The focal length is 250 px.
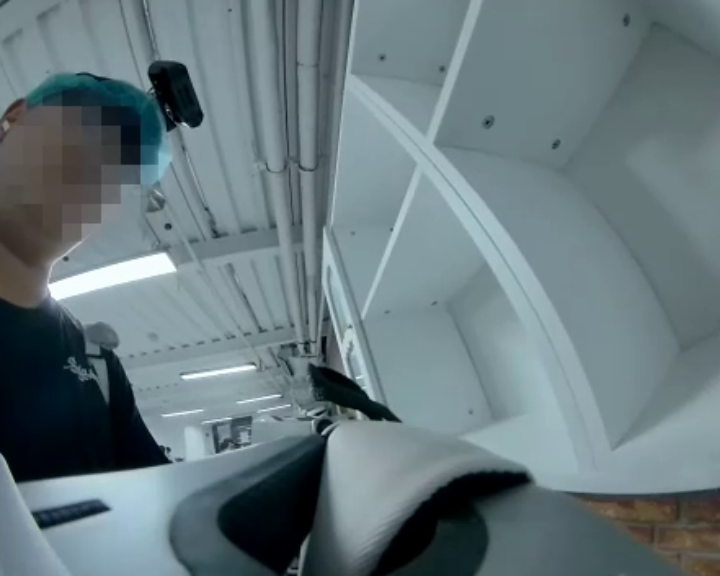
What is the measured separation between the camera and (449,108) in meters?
0.203

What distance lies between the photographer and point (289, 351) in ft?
12.081

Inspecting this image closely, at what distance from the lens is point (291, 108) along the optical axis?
114.8cm

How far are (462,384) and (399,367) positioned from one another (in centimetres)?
16.0

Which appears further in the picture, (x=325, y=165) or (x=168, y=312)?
(x=168, y=312)

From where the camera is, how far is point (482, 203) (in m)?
0.188

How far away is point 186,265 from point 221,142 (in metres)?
0.931

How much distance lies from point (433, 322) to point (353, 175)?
0.417 meters

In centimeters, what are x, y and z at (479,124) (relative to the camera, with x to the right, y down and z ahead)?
(12.3, -16.9, 22.3)

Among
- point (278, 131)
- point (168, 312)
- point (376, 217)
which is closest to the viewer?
point (376, 217)

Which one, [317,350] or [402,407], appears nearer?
[402,407]

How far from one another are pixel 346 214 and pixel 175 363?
378.8 centimetres

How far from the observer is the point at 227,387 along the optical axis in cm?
355.5

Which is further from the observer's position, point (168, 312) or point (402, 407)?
point (168, 312)

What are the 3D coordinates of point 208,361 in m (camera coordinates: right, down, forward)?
(-2.325, 1.091, 3.261)

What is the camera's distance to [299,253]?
1.809 metres

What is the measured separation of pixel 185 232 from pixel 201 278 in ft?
2.024

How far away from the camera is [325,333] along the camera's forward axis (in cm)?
323.8

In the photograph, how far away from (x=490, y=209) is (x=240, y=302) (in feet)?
9.556

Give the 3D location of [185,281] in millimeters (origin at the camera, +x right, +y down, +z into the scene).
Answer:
(-1713, -101, 2106)

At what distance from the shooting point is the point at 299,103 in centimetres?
92.4

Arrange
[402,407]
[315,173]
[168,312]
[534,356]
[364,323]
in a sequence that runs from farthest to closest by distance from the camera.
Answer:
[168,312], [315,173], [364,323], [402,407], [534,356]

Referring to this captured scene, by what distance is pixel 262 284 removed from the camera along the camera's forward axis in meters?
2.561
